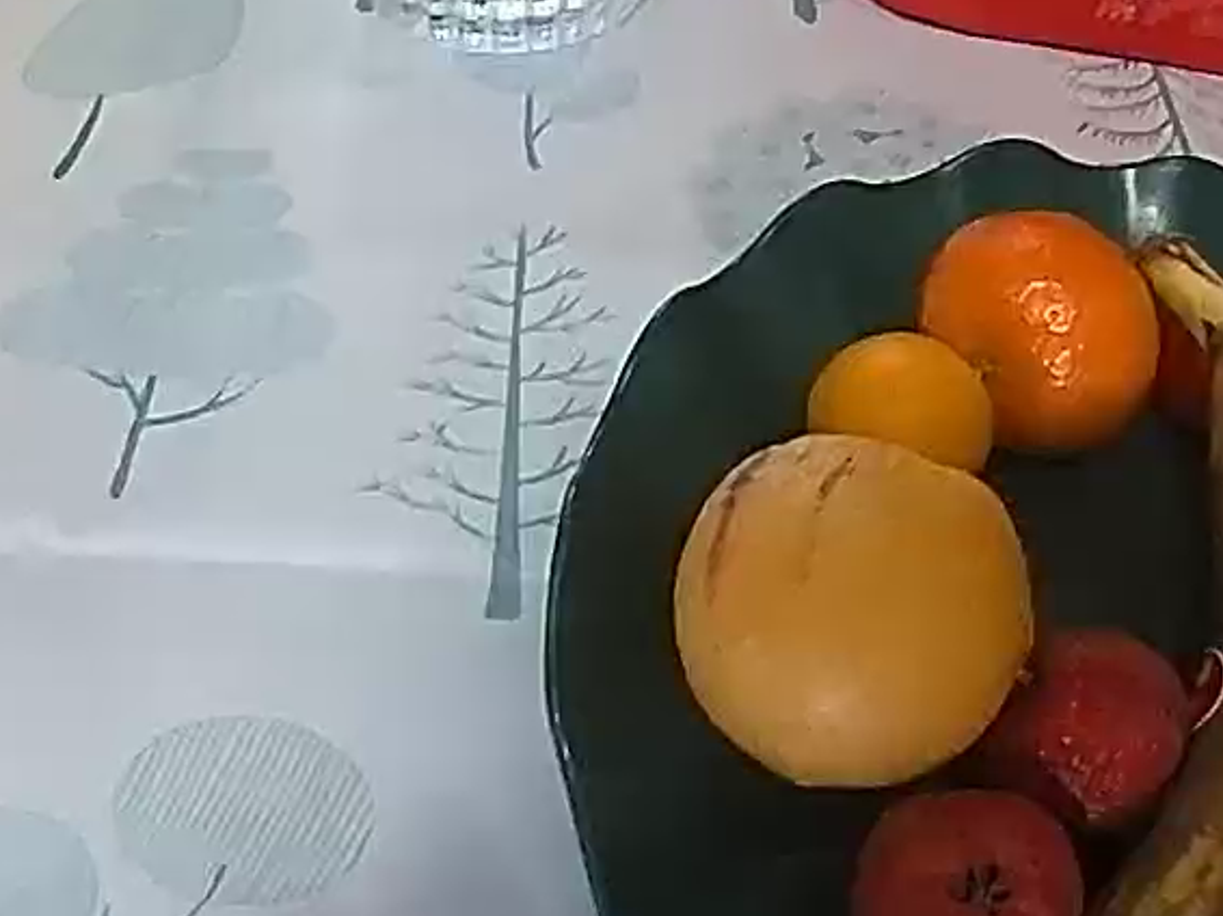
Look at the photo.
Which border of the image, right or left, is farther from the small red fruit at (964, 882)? left
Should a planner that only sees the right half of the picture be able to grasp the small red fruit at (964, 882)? yes
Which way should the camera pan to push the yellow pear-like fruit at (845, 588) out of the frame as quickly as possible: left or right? left
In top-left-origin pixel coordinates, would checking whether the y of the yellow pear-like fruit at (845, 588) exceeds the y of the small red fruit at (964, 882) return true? no
